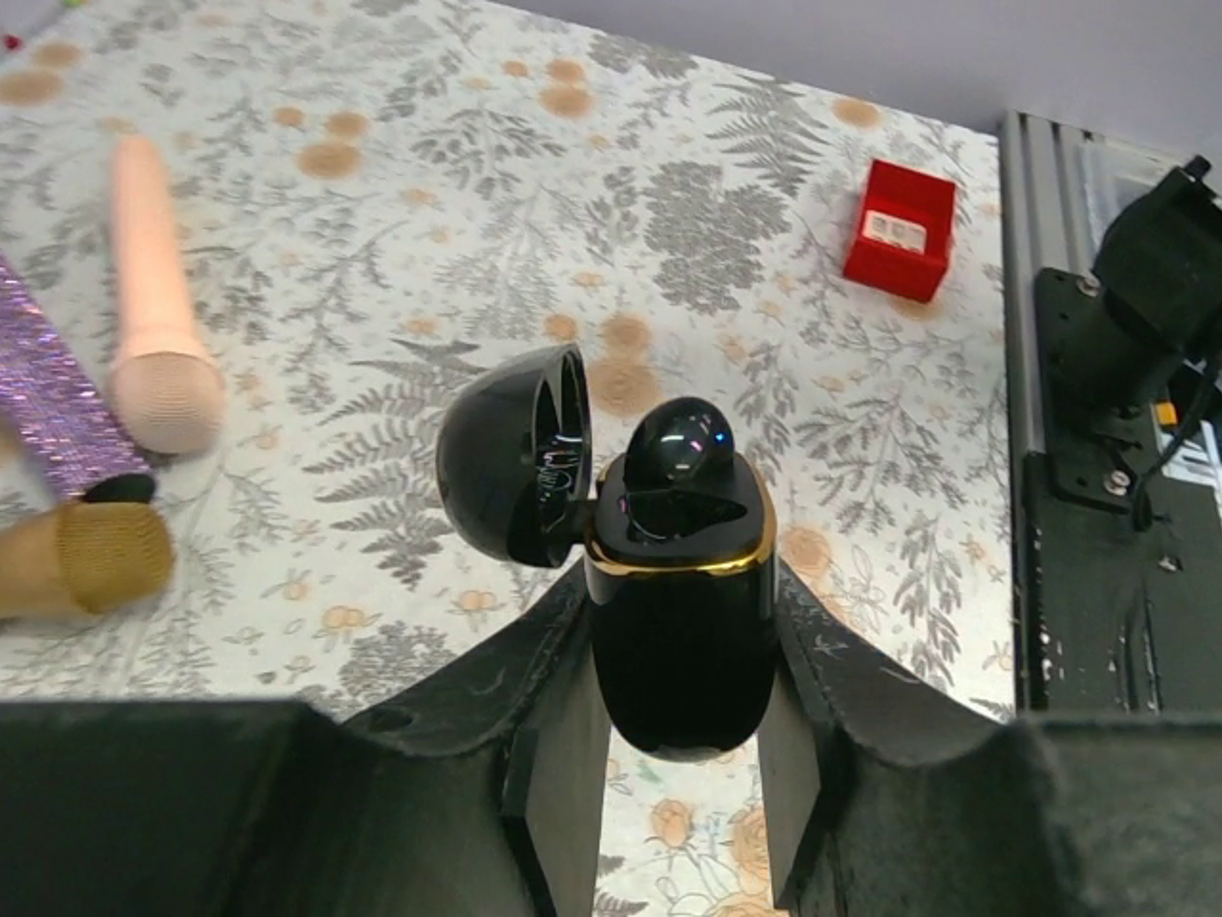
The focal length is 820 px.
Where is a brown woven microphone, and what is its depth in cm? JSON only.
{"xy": [75, 562], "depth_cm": 32.7}
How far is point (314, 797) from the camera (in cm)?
3.9
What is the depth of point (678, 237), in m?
0.56
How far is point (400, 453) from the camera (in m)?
0.43
